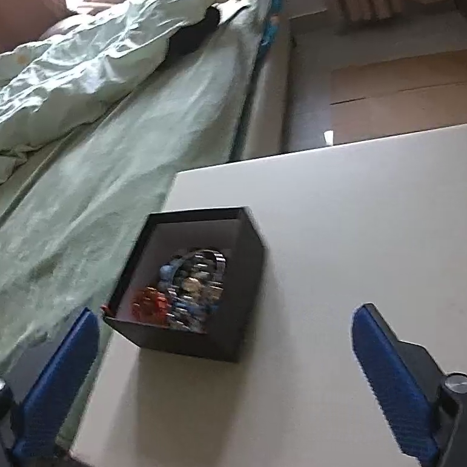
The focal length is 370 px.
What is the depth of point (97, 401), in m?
0.299
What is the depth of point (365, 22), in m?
1.543
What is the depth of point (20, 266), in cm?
50.5
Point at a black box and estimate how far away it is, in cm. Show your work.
Position in the image: (163, 234)
Opposite edges: (126, 261), (257, 294)
Apparent size = sqrt((257 - 126)^2 + (294 - 261)^2) = 135 px
Physical size: about 12.1 cm
Distance = focal length * physical size / apparent size = 370 * 12.1 / 135 = 33.2 cm
